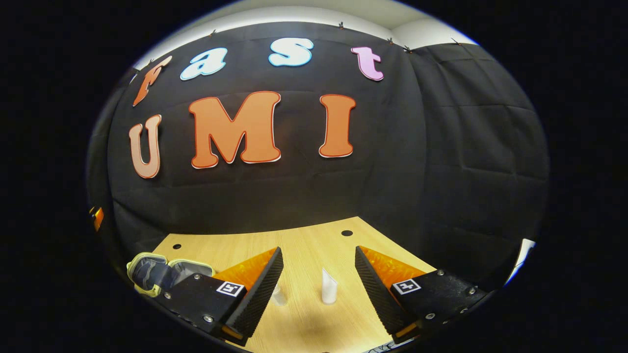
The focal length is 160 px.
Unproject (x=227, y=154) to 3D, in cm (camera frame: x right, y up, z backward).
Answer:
(-32.1, 10.9, -50.9)

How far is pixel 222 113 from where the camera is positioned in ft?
1.48

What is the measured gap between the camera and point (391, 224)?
2.664 ft

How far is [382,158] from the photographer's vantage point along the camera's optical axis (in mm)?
739

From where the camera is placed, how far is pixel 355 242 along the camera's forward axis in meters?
0.58

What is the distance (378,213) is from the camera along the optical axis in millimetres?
808

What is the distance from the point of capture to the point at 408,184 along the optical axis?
2.465 ft

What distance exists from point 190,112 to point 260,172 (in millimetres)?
416

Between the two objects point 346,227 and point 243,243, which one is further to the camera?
point 346,227

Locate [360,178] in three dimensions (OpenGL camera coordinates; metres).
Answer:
(0.221, 0.011, -0.735)

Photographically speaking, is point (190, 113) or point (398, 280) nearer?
point (398, 280)

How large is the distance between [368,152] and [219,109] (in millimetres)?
675

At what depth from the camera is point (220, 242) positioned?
569 millimetres

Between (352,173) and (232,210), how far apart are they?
1.873 ft

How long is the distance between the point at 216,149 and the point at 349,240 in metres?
0.67

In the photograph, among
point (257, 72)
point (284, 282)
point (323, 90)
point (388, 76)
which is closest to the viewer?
point (284, 282)

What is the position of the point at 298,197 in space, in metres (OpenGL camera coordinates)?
(-0.068, -0.084, -0.667)

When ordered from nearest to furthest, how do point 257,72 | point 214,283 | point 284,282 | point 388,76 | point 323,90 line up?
point 214,283 < point 284,282 < point 257,72 < point 323,90 < point 388,76

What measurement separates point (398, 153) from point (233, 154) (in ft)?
2.50

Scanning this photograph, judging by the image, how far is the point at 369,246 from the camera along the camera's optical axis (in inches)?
21.38

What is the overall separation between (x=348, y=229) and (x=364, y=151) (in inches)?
16.52

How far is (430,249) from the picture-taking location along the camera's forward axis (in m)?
0.66

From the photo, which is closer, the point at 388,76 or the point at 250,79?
the point at 250,79
